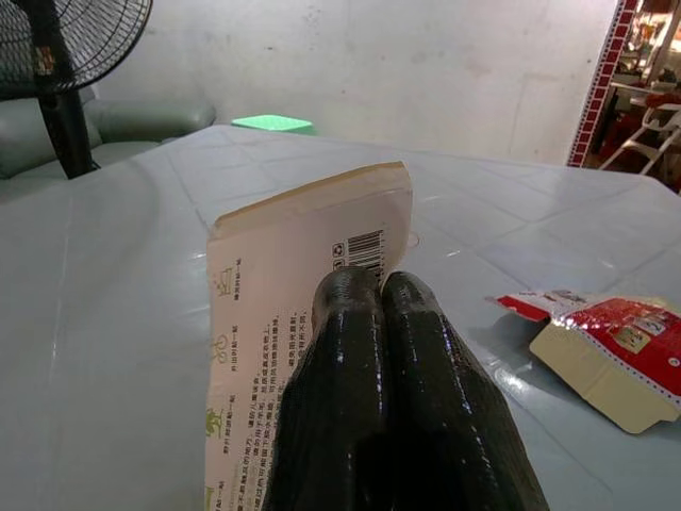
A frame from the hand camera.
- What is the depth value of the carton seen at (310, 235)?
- 12.5 cm.
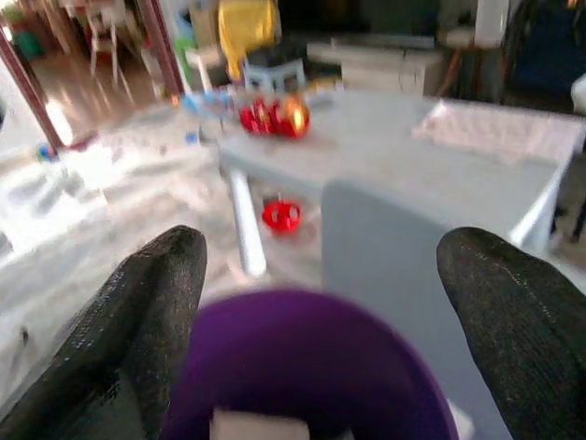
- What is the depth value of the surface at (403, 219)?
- 38.1 cm.
